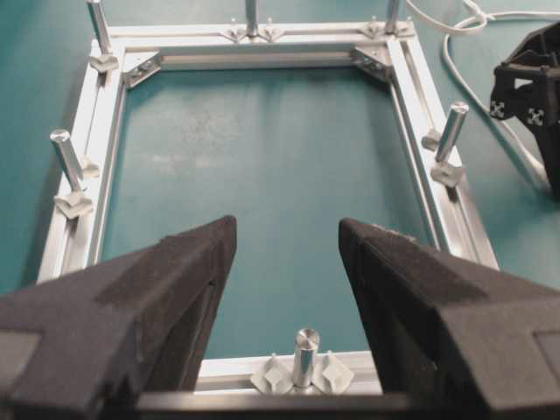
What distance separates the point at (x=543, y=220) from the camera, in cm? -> 43.3 centimetres
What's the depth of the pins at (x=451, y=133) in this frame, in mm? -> 406 millimetres
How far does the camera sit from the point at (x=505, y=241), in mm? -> 420 millimetres
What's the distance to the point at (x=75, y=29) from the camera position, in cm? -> 57.8 centimetres
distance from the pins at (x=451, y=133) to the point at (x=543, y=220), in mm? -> 107 millimetres
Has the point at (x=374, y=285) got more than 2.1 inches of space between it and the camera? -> Yes
